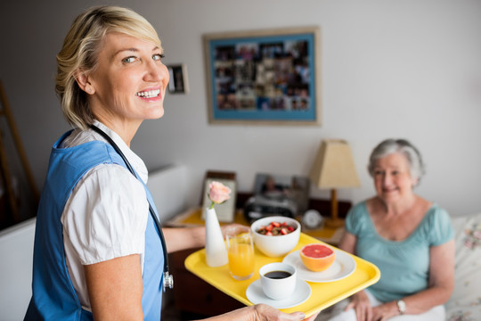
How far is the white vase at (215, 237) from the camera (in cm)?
139.3
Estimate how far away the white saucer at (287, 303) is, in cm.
117.8
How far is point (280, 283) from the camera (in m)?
1.153
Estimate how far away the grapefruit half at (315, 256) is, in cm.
129.6
